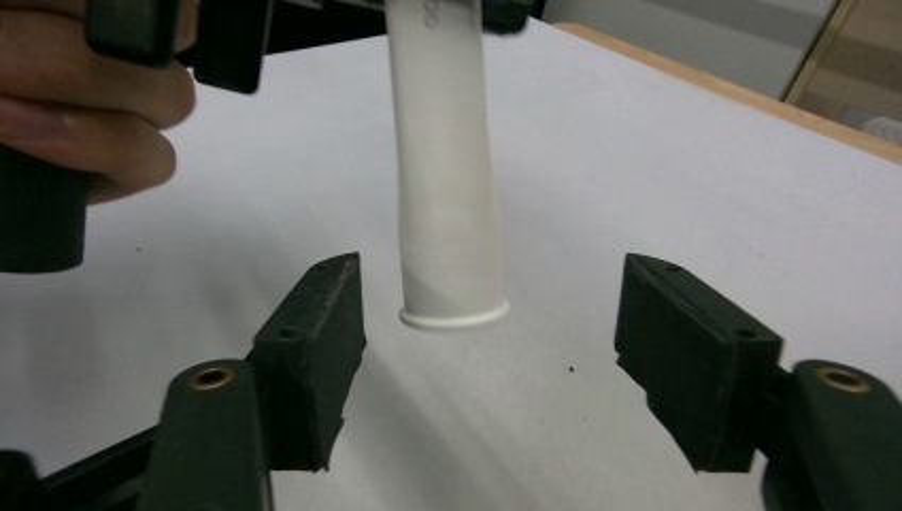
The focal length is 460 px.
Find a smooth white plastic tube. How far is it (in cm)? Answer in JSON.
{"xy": [452, 265], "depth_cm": 10.3}
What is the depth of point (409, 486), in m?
0.14
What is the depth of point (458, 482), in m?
0.15
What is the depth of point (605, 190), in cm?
27.4
